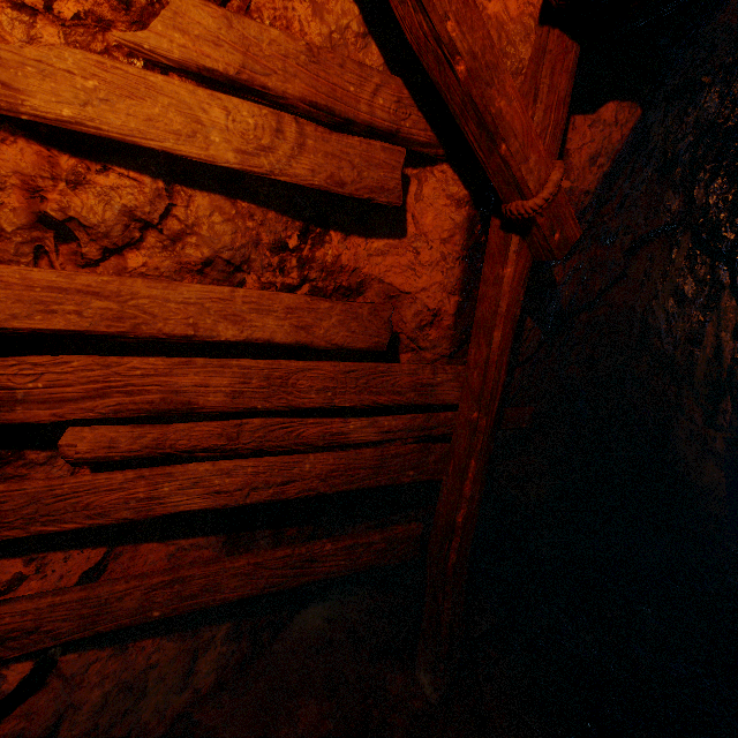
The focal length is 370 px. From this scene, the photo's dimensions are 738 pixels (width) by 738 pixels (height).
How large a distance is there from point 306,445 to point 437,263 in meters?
1.24

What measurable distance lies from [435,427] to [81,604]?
1853mm

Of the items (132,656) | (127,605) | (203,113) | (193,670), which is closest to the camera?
(203,113)

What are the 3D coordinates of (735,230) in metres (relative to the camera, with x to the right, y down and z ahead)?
(3.20, -1.21, 3.22)

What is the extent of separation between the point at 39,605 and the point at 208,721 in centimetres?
123

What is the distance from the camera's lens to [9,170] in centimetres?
129

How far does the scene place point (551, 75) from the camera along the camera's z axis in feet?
5.32

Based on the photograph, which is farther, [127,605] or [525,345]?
[525,345]

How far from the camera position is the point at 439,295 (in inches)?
86.1

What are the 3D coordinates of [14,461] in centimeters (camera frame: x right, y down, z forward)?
(-151, 40, 157)

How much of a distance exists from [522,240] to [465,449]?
111 cm

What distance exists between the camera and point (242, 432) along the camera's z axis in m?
1.71

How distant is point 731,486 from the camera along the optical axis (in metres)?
4.61

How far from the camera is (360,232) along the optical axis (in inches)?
79.4

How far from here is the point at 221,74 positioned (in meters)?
1.36

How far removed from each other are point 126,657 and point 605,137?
155 inches

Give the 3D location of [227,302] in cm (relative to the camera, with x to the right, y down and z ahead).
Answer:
(-59, -28, 154)

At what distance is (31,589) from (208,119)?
7.00ft

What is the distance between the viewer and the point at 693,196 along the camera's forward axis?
3.01 m

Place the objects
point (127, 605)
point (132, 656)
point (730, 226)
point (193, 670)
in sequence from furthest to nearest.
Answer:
point (730, 226) → point (193, 670) → point (132, 656) → point (127, 605)

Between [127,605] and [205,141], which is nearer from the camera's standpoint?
[205,141]

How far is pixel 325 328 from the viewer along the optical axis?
1.74 m

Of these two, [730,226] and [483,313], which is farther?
[730,226]
